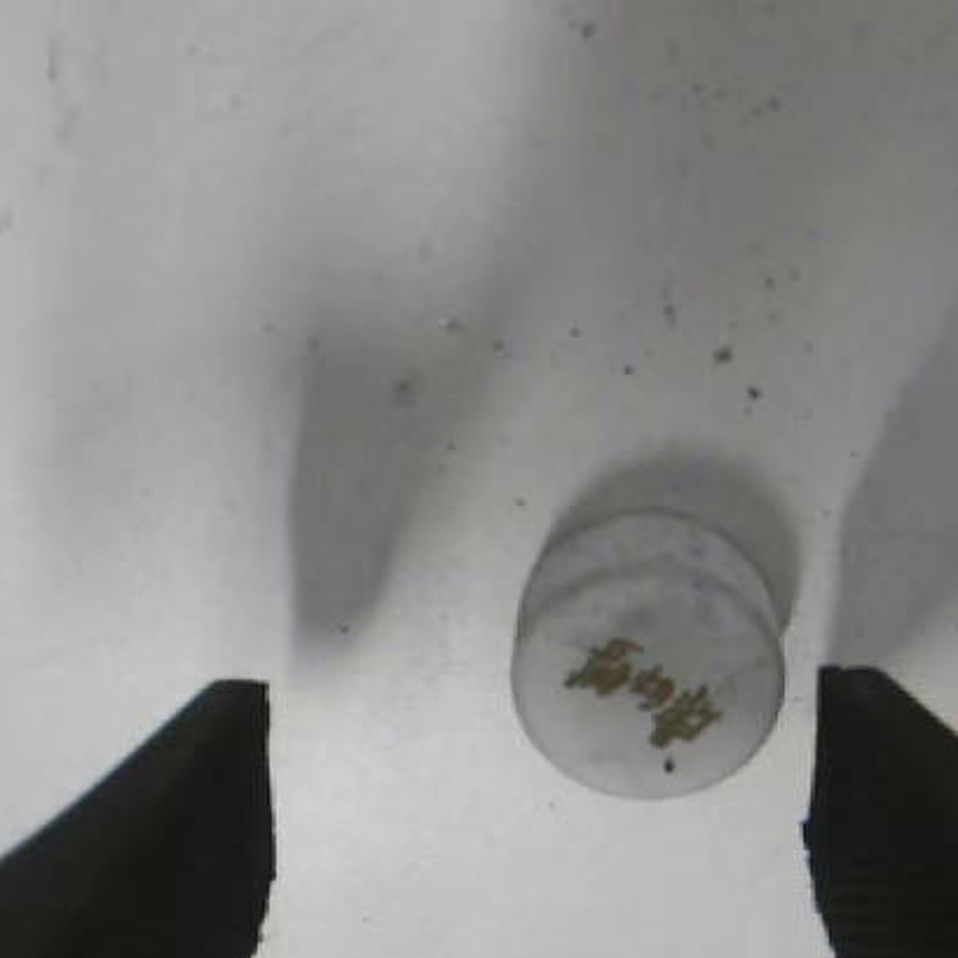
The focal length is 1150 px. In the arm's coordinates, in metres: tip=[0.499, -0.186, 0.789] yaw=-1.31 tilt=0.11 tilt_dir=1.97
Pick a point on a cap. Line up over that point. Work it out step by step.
Cap: pixel (645, 657)
Where the gripper would land: (545, 760)
Offset right in the picture ≈ 0.010 m
Offset up in the picture ≈ 0.015 m
Picture right, in the arm's axes = (cos(yaw), sin(yaw)) = (cos(-1.31), sin(-1.31)) = (0.258, -0.966)
Picture up, in the arm's axes = (-sin(yaw), cos(yaw)) = (0.966, 0.258)
Move = offset right × picture right + offset up × picture up = 0.010 × (0.258, -0.966) + 0.015 × (0.966, 0.258) = (0.017, -0.006) m
New position = tip + move = (0.499, -0.186) + (0.017, -0.006) = (0.516, -0.192) m
Length of the move = √(0.017² + (-0.006)²) = 0.018 m
Lined up to begin with (within 0.02 m)? 0.018 < 0.02, so yes
